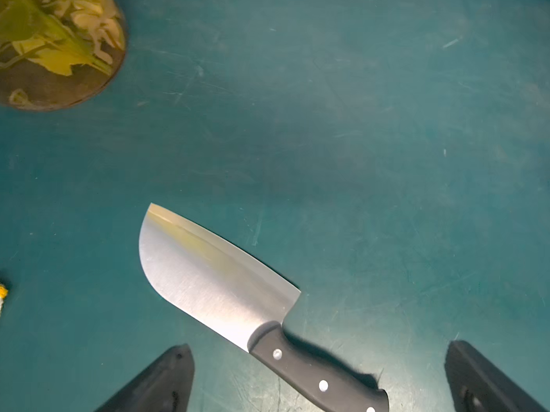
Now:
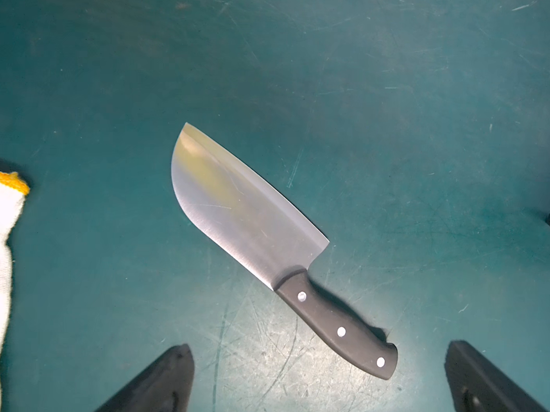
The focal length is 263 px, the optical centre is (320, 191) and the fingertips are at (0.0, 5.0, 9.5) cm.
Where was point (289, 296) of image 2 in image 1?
[264, 356]
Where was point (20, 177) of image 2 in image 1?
out of view
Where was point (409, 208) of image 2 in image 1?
[377, 244]
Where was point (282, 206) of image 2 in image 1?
[249, 265]
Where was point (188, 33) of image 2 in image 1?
[148, 125]
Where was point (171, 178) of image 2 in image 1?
[140, 257]
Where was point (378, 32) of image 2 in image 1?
[320, 90]
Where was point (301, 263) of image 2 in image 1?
[274, 319]
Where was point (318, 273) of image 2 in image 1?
[295, 325]
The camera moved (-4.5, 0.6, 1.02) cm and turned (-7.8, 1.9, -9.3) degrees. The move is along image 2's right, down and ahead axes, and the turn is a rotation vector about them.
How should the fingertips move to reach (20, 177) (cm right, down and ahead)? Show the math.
Match in image 1: out of view, so can't triangulate
Depth by eye: about 19.2 cm
Right of the camera = (x - centre x) * depth / focal length = (20 - 320) * 19.2 / 263 = -21.9 cm
Down from the camera = (y - centre y) * depth / focal length = (177 - 191) * 19.2 / 263 = -1.0 cm
From the fingertips = (right, down, depth) - fingertips = (-21.9, -1.0, 19.2) - (0.0, 5.0, 9.5) = (-21.9, -6.0, 9.7) cm
Would closing now pinch that exact spot? no
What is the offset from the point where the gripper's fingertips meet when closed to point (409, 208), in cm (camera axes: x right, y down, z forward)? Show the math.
Match in image 1: (377, 244)
Lens distortion: small
Without the rotation = (377, 244) rotated by (7.8, -1.9, 9.3) degrees = (361, 215)
Disparity in x = 361 - 409 = -48 px
Pixels from centre = 361 - 320 = 41 px
Depth = (focal length * move right - pixels from centre * move ahead) / disparity = (263 * (-4.5) - 41 * 1.02) / (-48) = (-1183.5 - 41.82) / (-48) = -1225.32 / (-48) = 25.5 cm
Right of the camera = (x - centre x) * depth / focal length = (409 - 320) * 25.5 / 263 = 8.6 cm
Down from the camera = (y - centre y) * depth / focal length = (208 - 191) * 25.5 / 263 = 1.6 cm
From the fingertips = (right, down, depth) - fingertips = (8.6, 1.6, 25.5) - (0.0, 5.0, 9.5) = (8.6, -3.4, 16.0) cm
Would closing now pinch that exact spot? no
